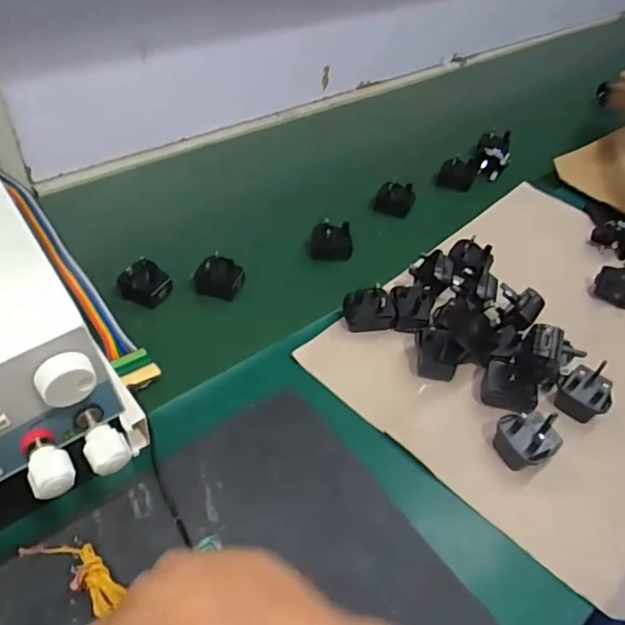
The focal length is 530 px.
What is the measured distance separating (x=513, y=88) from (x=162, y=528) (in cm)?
112.6

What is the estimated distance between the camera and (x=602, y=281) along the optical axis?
639 millimetres

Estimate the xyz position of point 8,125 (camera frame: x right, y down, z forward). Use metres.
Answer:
(-0.377, -0.232, 0.651)

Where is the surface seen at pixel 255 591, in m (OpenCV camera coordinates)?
(-0.025, 0.124, 0.238)

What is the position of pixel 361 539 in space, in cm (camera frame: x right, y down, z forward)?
(3.7, 17.2, 40.5)

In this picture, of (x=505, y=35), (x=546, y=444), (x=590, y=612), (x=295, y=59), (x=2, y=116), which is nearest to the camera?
(x=590, y=612)

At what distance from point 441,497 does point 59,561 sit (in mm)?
300

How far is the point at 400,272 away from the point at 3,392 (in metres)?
0.463

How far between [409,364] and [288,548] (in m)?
0.222

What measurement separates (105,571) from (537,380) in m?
0.397

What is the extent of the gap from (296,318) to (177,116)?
1.407ft

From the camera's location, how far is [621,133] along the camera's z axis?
0.875 m

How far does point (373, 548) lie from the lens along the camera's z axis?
0.400 metres

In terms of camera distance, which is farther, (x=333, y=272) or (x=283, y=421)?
(x=333, y=272)

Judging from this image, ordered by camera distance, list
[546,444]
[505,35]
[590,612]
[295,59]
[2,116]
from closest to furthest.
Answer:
1. [590,612]
2. [546,444]
3. [2,116]
4. [295,59]
5. [505,35]

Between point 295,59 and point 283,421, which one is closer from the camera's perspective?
point 283,421

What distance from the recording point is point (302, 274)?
654mm

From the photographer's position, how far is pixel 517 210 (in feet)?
2.472

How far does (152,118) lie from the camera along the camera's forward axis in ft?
2.622

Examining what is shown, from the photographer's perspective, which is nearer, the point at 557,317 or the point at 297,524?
the point at 297,524

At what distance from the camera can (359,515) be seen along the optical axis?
16.26 inches

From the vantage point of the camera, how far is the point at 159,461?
43.4 cm

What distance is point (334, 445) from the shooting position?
1.492 ft
